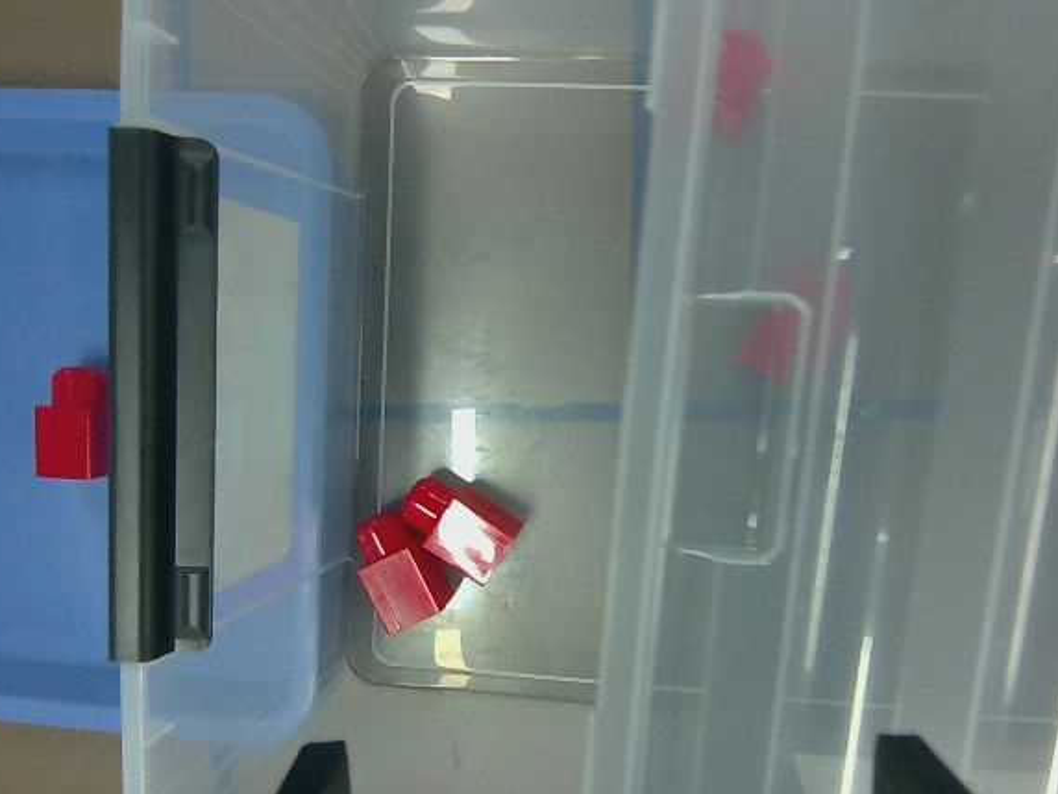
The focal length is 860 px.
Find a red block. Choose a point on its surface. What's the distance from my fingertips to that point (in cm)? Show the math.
Where the fingertips would meet: at (606, 755), depth ≈ 16.0 cm
Red block: at (73, 445), depth ≈ 43.4 cm
Ahead = object depth - fingertip depth = 43.4 - 16.0 = 27.4 cm
Right of the fingertips ≈ -24.8 cm
Down from the fingertips ≈ -5.9 cm
Distance = sqrt(ahead^2 + right^2 + down^2) = sqrt(27.4^2 + (-24.8)^2 + (-5.9)^2) = 37.4 cm
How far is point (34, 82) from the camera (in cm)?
44.3
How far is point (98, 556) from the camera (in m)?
0.472
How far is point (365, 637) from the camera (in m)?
0.463
